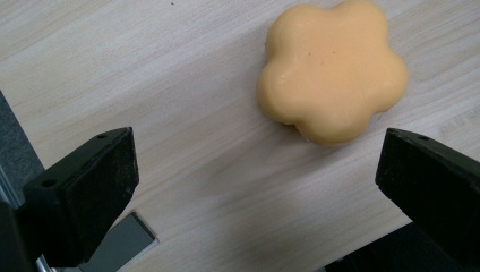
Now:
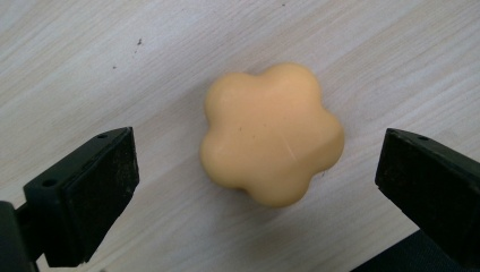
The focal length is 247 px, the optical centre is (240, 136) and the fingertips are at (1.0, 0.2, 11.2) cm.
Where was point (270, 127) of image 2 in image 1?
[340, 55]
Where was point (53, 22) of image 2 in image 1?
out of view
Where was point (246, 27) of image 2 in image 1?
out of view
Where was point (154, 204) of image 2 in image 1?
[195, 146]
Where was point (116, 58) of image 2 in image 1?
out of view
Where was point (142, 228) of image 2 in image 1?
[179, 169]
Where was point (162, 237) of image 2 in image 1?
[199, 181]
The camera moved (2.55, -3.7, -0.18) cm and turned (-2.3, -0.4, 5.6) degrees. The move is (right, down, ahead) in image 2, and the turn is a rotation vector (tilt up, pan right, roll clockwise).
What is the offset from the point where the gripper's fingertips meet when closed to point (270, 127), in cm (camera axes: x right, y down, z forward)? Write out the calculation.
In image 1: (340, 55)
Lens distortion: small
Without the rotation = (340, 55) rotated by (2.3, 0.4, -5.6) degrees = (334, 34)
Parallax in y = 34 - 127 = -93 px
Pixels from centre = 34 - 136 = -102 px
Depth = (focal length · move down - pixels from centre · move ahead) / parallax = (247 · (-3.7) - (-102) · (-0.18)) / (-93) = (-913.9 - 18.36) / (-93) = -932.26 / (-93) = 10.0 cm
Right of the camera = (x - centre x) · depth / focal length = (270 - 240) · 10.0 / 247 = 1.2 cm
Down from the camera = (y - centre y) · depth / focal length = (127 - 136) · 10.0 / 247 = -0.4 cm
Offset = (right, down, depth) - fingertips = (1.2, -0.4, 10.0) - (1.0, 0.2, 11.2) = (0.2, -0.6, -1.2) cm
Between the fingers? yes
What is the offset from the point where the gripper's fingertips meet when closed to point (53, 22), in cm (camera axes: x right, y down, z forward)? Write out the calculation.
In image 1: out of view, so can't triangulate
Estimated depth ≈ 13.2 cm
Right of the camera ≈ -10.1 cm
Down from the camera ≈ -6.2 cm
Offset = (right, down, depth) - fingertips = (-10.1, -6.2, 13.2) - (1.0, 0.2, 11.2) = (-11.1, -6.4, 2.0) cm
Between the fingers? no
